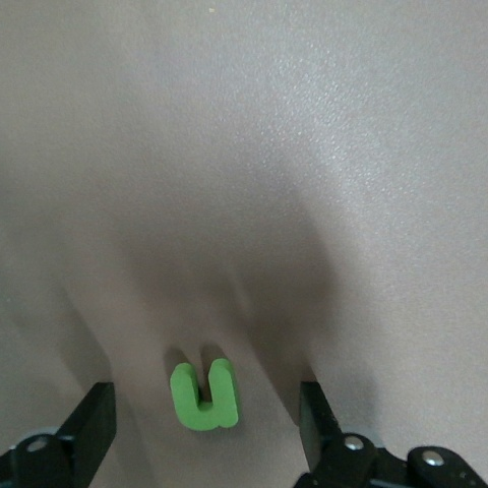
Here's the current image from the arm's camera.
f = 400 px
Question: Fingertips to the green letter at [203, 415], what's the distance?
Answer: 0.015 metres

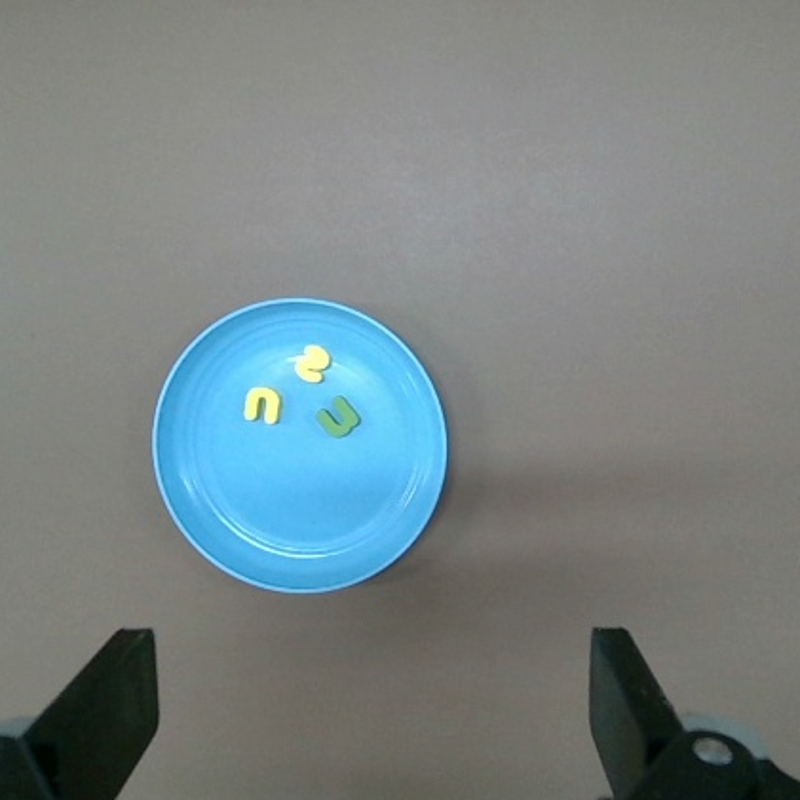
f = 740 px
Question: Fingertips to the yellow curved letter at [263, 401], what's the distance?
A. 0.357 metres
B. 0.196 metres
C. 0.650 metres
Answer: A

